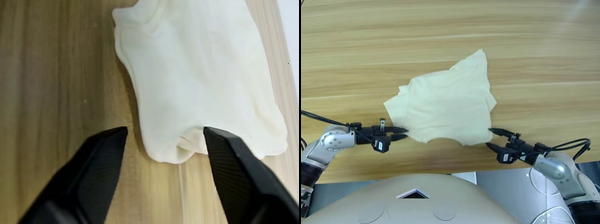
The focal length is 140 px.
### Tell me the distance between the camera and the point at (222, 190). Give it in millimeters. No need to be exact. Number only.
73

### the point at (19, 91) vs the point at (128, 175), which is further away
point at (128, 175)

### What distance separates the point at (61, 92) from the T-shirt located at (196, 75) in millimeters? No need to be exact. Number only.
115

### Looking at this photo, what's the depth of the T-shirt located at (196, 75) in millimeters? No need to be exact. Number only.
140

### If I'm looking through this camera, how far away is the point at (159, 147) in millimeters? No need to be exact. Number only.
110

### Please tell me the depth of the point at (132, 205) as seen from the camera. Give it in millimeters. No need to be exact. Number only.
104

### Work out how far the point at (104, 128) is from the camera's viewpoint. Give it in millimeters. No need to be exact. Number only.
99

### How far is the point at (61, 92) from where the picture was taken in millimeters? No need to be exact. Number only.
89

